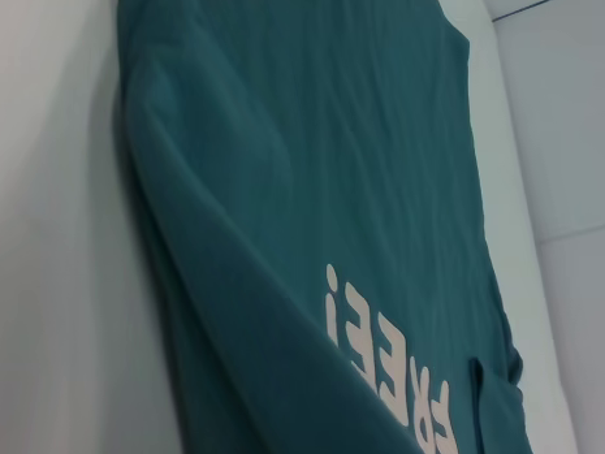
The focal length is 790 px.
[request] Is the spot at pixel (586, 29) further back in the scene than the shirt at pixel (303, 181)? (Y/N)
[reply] Y
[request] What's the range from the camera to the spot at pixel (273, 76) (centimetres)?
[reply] 35.9 cm
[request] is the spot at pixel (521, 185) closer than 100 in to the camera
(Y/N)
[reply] Y
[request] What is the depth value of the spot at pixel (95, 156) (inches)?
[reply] 8.9 in
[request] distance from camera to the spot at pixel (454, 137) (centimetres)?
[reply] 69.6 cm
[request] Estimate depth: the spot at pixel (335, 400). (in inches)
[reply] 9.0 in
